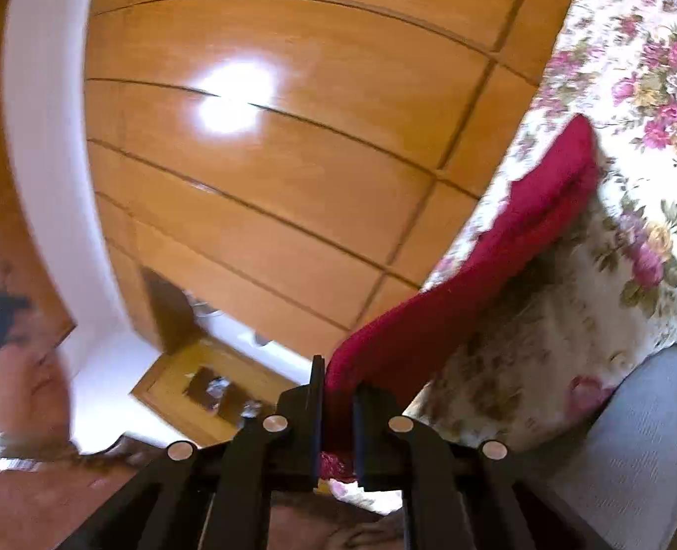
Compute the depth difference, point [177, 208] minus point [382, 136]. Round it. 0.46 m
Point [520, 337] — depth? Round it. 0.29 m
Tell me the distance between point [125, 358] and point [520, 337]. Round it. 3.40 m
